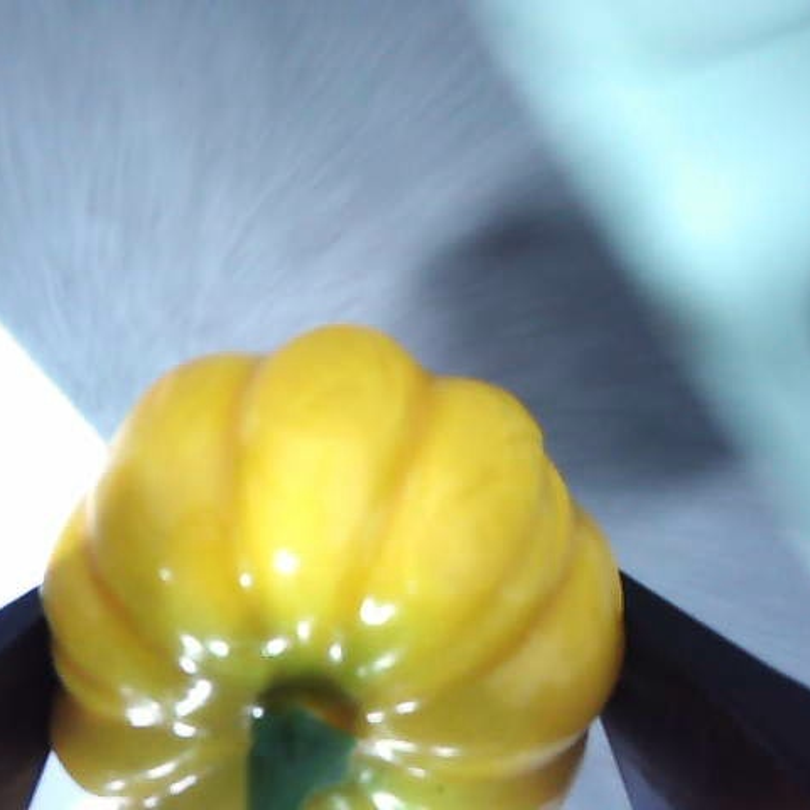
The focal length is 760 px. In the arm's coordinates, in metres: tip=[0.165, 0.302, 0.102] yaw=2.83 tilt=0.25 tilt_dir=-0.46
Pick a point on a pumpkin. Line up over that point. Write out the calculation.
Pumpkin: pixel (333, 559)
Going straight down, the gripper lands at: (333, 585)
Error right in the picture ≈ 0.009 m
Error up in the picture ≈ 0.028 m
Picture right, in the arm's axes = (cos(yaw), sin(yaw)) = (cos(2.83), sin(2.83)) = (-0.952, 0.307)
Picture up, in the arm's axes = (-sin(yaw), cos(yaw)) = (-0.307, -0.952)
Move = error right · picture right + error up · picture up = 0.009 · (-0.952, 0.307) + 0.028 · (-0.307, -0.952) = (-0.017, -0.024) m
Goal = tip + move = (0.165, 0.302) + (-0.017, -0.024) = (0.148, 0.278) m
Length of the move = √((-0.017)² + (-0.024)²) = 0.029 m
Lined up already (within 0.02 m)? 0.029 ≥ 0.02, so no
